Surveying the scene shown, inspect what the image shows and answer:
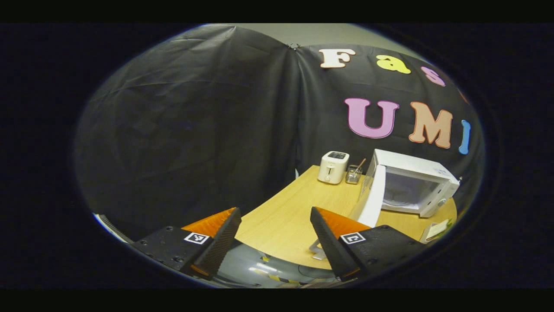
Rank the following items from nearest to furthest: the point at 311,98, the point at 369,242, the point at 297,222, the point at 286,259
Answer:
the point at 369,242 < the point at 286,259 < the point at 297,222 < the point at 311,98

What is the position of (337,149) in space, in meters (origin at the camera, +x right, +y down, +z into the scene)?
(0.386, -0.052, 0.817)

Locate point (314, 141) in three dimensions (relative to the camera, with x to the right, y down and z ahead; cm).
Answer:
(25.2, -11.8, 90.1)

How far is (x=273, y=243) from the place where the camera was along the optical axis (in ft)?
1.117

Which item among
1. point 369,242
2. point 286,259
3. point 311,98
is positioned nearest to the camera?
point 369,242

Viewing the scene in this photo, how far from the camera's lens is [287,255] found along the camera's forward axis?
0.293 meters

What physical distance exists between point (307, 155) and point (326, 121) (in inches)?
11.57

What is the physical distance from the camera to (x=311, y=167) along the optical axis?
905 millimetres

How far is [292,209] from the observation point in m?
0.497

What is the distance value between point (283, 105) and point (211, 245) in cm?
85.6

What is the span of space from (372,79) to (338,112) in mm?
346

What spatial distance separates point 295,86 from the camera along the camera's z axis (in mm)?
805

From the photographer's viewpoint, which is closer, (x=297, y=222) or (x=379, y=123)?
(x=297, y=222)

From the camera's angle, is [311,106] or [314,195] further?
[311,106]

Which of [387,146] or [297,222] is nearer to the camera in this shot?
[297,222]

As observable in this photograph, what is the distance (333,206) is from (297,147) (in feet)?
1.891

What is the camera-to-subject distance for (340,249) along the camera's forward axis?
6.1cm

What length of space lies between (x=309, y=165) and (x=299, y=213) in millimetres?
539

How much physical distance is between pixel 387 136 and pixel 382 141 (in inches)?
1.91

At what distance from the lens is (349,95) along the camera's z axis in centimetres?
67.0

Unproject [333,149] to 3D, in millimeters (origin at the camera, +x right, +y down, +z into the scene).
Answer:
(368, -56, 832)

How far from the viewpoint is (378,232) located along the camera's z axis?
0.064m

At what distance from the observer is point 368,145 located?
696 mm
